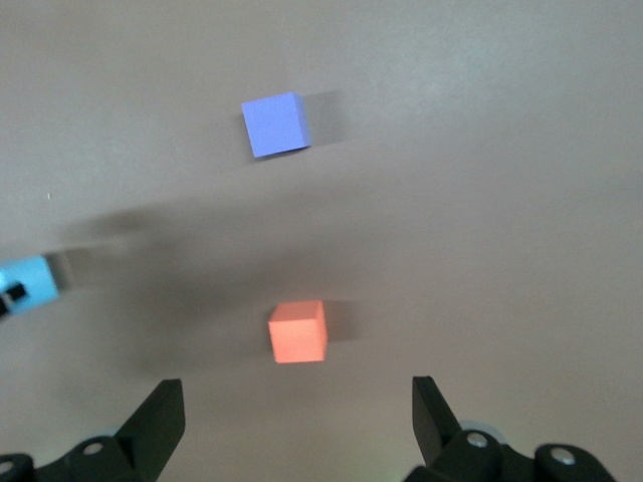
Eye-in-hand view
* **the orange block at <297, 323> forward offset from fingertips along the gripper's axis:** 13.0 inches
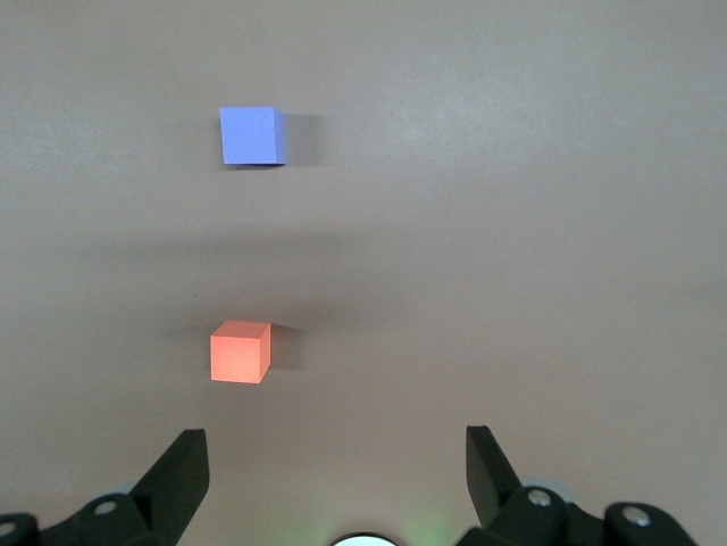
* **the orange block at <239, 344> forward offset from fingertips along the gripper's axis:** 14.9 inches
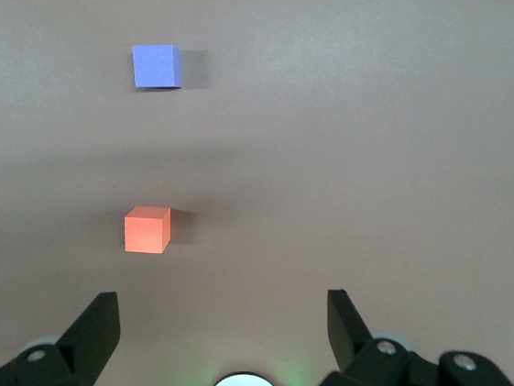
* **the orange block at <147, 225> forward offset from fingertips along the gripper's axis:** 16.2 inches
